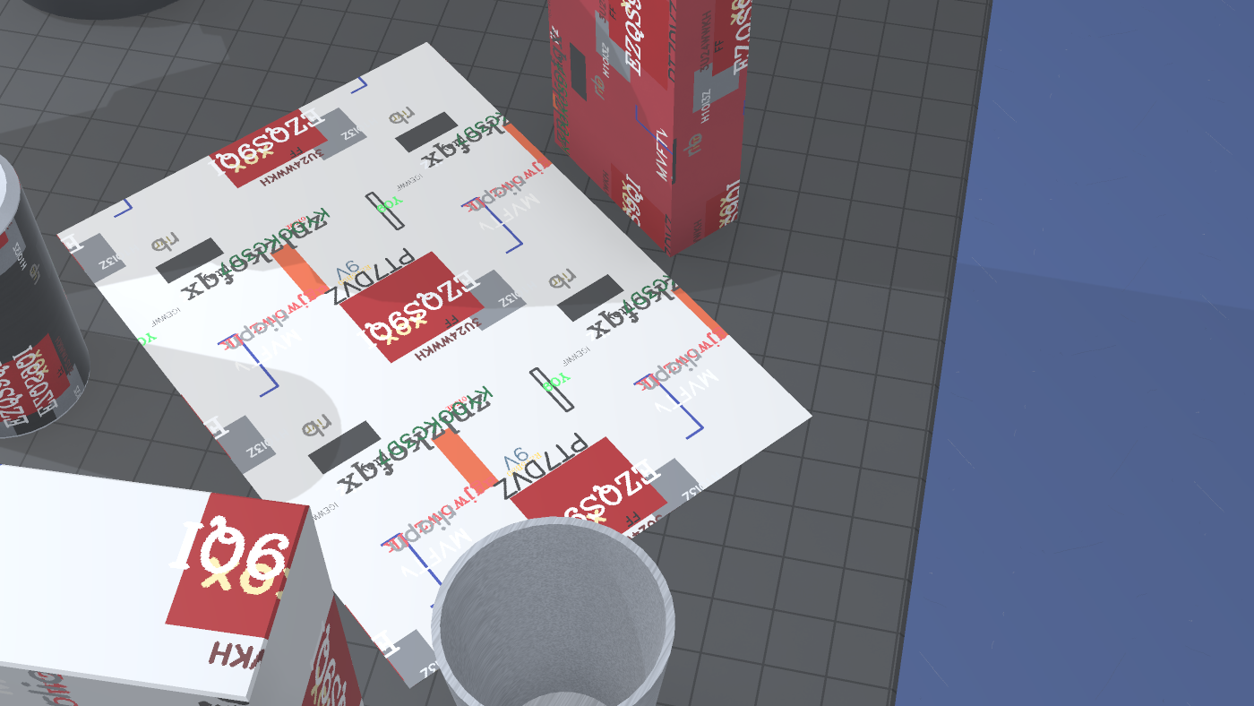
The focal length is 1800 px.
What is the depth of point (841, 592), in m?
0.729
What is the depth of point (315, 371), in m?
0.797
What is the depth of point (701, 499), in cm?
75.6
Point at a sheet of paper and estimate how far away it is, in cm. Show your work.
Location: (424, 338)
Opposite edges: (243, 474), (592, 202)
Span in pixels = sqrt((592 - 243)^2 + (474 - 202)^2) = 442 px
Actual span: about 21.1 cm
Depth = focal length * actual span / span in pixels = 1800 * 21.1 / 442 = 85.9 cm
